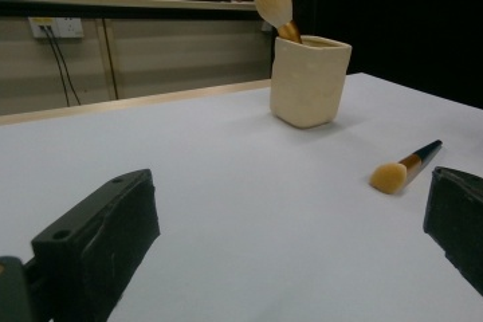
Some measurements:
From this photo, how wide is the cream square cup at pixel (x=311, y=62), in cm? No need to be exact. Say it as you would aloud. ten centimetres
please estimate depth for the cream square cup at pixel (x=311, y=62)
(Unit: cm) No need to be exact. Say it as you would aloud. thirty-five centimetres
